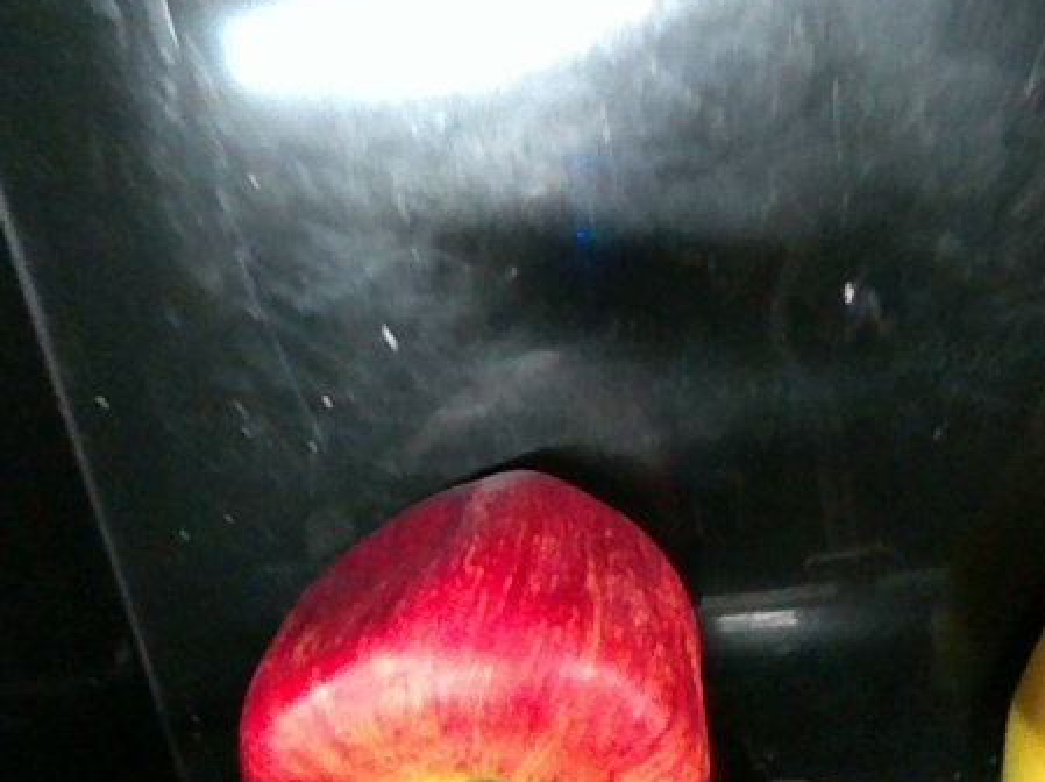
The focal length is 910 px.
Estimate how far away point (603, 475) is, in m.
0.17
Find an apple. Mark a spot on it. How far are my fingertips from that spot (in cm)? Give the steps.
Where the fingertips would meet: pixel (509, 730), depth ≈ 16.4 cm
Apple: pixel (478, 743), depth ≈ 11.3 cm
Forward = object depth - fingertip depth = 11.3 - 16.4 = -5.1 cm
Right of the fingertips ≈ -0.1 cm
Down from the fingertips ≈ -1.8 cm
Distance = sqrt(forward^2 + right^2 + down^2) = sqrt((-5.1)^2 + (-0.1)^2 + (-1.8)^2) = 5.4 cm
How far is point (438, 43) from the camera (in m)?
0.15
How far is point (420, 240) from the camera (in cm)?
15.7
